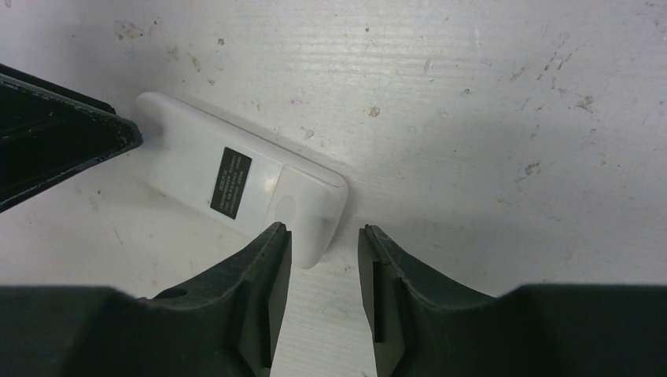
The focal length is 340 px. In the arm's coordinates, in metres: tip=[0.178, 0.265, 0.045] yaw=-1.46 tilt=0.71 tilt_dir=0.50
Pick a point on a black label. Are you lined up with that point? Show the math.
Black label: at (234, 165)
Going straight down, the gripper lands at: (342, 211)
Error right in the picture ~ -0.057 m
Error up in the picture ~ 0.022 m
Picture right, in the arm's axes = (cos(yaw), sin(yaw)) = (cos(-1.46), sin(-1.46)) = (0.111, -0.994)
Picture up, in the arm's axes = (-sin(yaw), cos(yaw)) = (0.994, 0.111)
Move = error right * picture right + error up * picture up = -0.057 * (0.111, -0.994) + 0.022 * (0.994, 0.111) = (0.016, 0.059) m
Goal = tip + move = (0.178, 0.265) + (0.016, 0.059) = (0.194, 0.324) m
Length of the move = sqrt(0.016**2 + 0.059**2) = 0.061 m
Lined up (within 0.02 m)? 0.061 >= 0.02, so no
